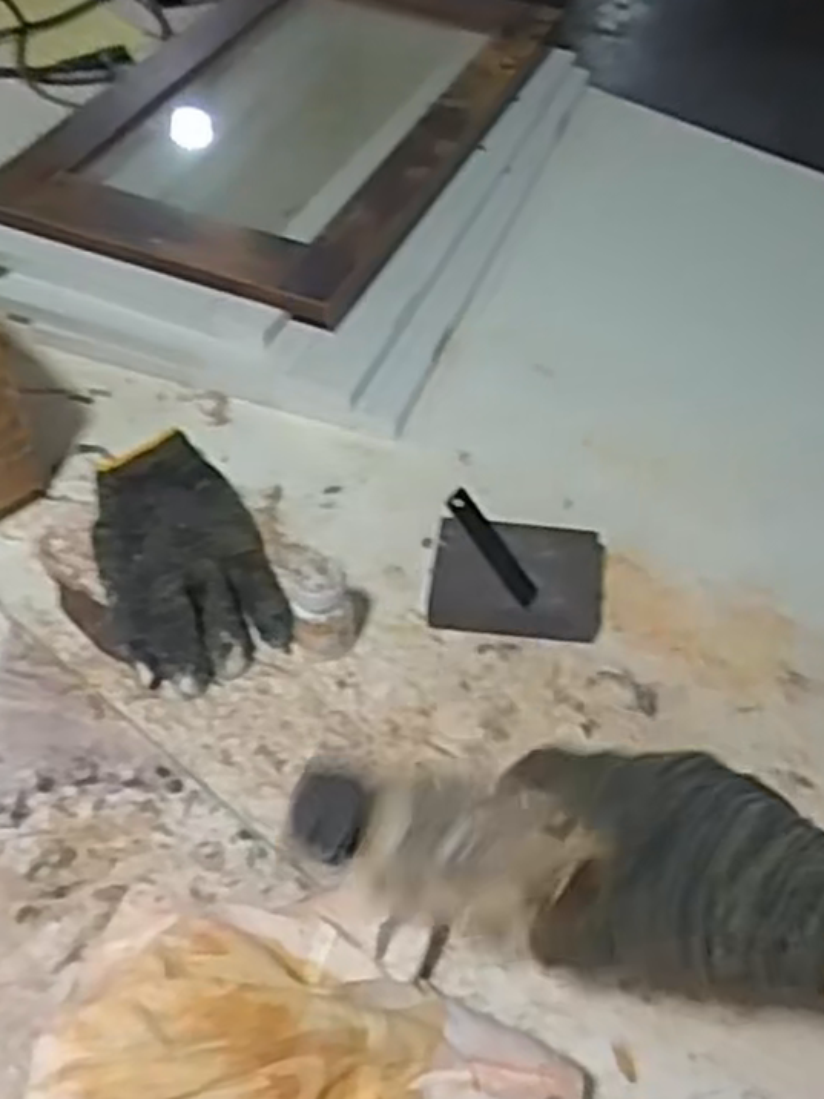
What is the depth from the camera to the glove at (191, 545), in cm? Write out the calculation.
Opposite edges: (129, 454), (230, 677)
Actual size parallel to the image plane ~ 14.2 cm
Size in the image = sqrt((230 - 129)**2 + (677 - 454)**2) = 245 px
Focal length ~ 1110 px
Depth = focal length * actual size / size in the image = 1110 * 14.2 / 245 = 64.3 cm
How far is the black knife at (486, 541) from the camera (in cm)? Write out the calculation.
Opposite edges: (453, 493), (533, 602)
Actual size parallel to the image plane ~ 8.1 cm
Size in the image = sqrt((533 - 453)**2 + (602 - 493)**2) = 135 px
Depth = focal length * actual size / size in the image = 1110 * 8.1 / 135 = 66.6 cm
